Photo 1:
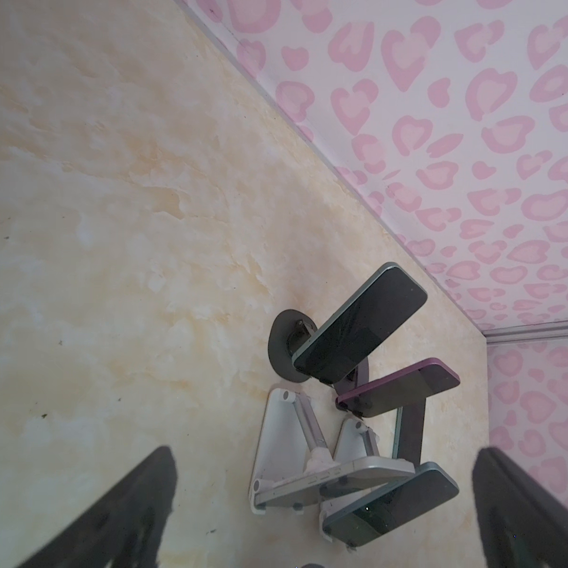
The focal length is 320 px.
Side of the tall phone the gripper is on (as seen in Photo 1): left
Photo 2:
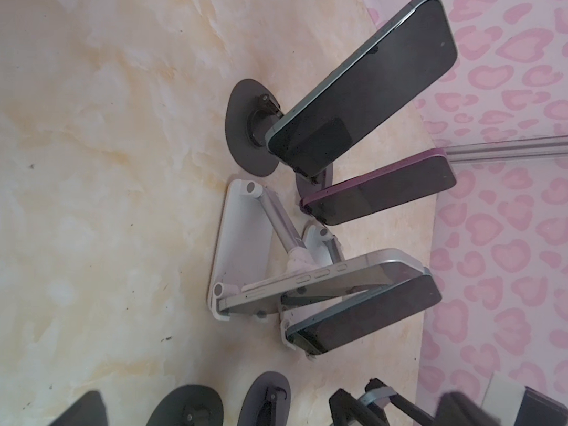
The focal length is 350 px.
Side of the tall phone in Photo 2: right.
